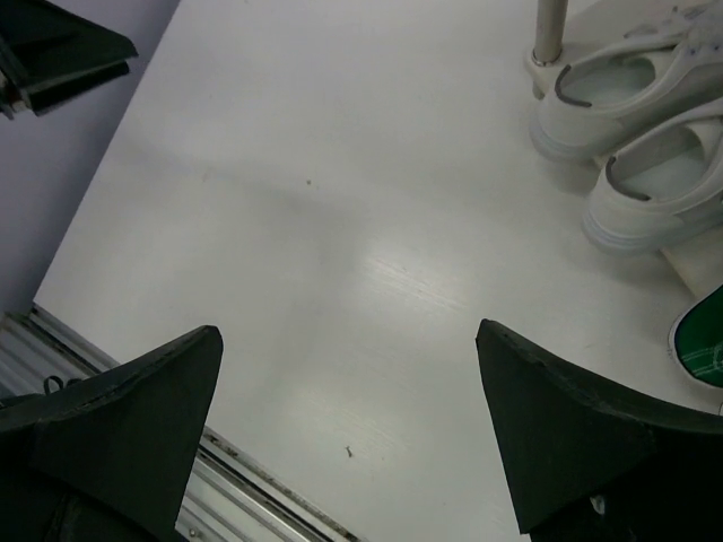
<question>I need to line up with the white sneaker @ 656,197. How far sideways?</question>
<answer>right by 22.1 cm</answer>
<question>Is the green sneaker @ 696,333 positioned to the left or right of the gripper in this frame?</question>
<answer>right</answer>
<question>Approach-axis distance from fingertips to the white sneaker @ 656,197, please.</question>
<answer>around 16.9 cm</answer>
<question>Forward gap along the approach axis between gripper tips and the green sneaker @ 696,333?</question>
<answer>around 9.5 cm</answer>
